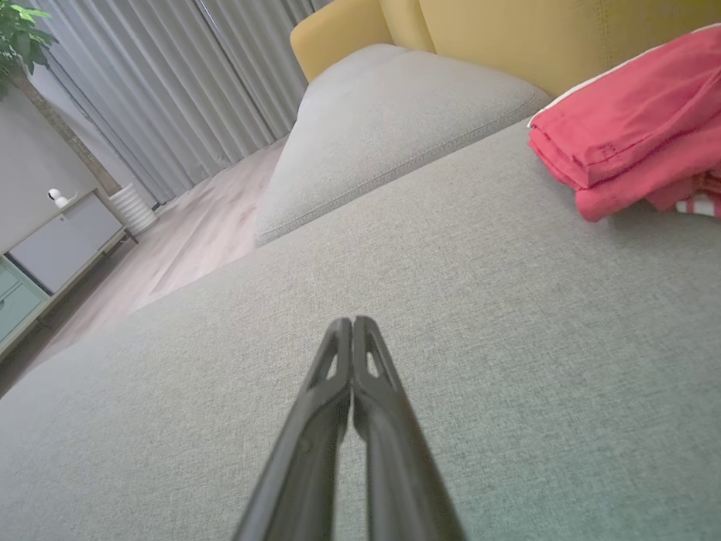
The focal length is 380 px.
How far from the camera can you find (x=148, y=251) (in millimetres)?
2581

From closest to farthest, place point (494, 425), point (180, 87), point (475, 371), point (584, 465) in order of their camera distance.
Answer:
point (584, 465) < point (494, 425) < point (475, 371) < point (180, 87)

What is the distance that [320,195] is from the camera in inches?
25.51

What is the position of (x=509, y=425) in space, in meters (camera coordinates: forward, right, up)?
(0.167, 0.067, -0.069)

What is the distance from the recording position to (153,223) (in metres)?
3.27

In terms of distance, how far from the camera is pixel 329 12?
249.6cm

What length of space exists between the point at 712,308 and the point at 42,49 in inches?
154.52

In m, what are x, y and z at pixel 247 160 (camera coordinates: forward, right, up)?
(3.636, -1.066, 1.036)

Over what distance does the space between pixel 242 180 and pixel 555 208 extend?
9.692ft

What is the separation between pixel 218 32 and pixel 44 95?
1.55 metres

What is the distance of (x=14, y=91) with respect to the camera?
2819 mm

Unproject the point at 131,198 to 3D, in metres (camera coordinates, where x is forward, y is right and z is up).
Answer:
(3.138, -1.906, 0.596)

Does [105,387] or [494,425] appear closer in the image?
[494,425]

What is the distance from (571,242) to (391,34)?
260.7 cm

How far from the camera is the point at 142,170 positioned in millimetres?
3822

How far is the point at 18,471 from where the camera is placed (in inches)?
12.39

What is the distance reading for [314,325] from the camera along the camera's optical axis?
0.903ft

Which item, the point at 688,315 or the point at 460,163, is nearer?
the point at 688,315

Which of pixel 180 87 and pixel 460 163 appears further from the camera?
pixel 180 87

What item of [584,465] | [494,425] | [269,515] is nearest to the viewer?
[269,515]

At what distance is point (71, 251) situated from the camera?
7.715 ft

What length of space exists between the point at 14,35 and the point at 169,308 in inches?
137.61

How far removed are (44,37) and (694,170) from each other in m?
3.83
